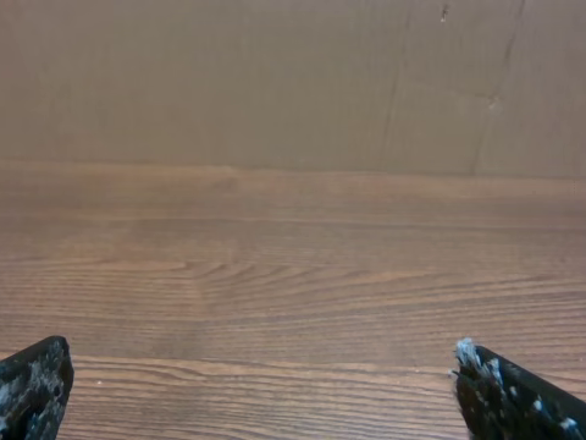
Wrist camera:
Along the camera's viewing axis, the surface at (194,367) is 11.5 inches out.
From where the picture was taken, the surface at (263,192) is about 21.5 inches away.
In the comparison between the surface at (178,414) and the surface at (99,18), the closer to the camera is the surface at (178,414).
